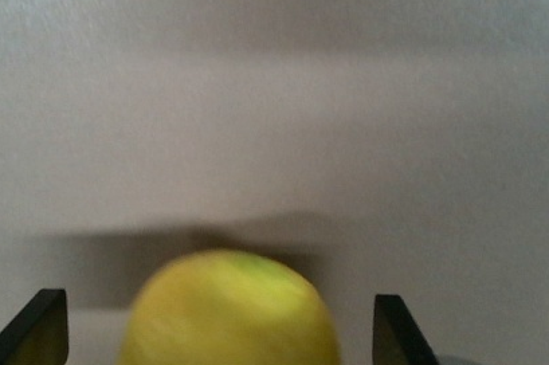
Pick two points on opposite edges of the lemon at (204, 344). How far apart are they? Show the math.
Actual size ≈ 5.9 cm
Opposite edges: (121, 344), (338, 344)
Size in pixels = 338 - 121 = 217 px
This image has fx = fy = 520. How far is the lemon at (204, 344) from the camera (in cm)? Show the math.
Distance = focal length · actual size / size in pixels = 520 · 5.9 / 217 = 14.1 cm
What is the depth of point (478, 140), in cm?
15.7
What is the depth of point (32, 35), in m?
0.147
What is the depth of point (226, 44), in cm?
14.9
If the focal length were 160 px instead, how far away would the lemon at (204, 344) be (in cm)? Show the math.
Distance = focal length · actual size / size in pixels = 160 · 5.9 / 217 = 4.4 cm
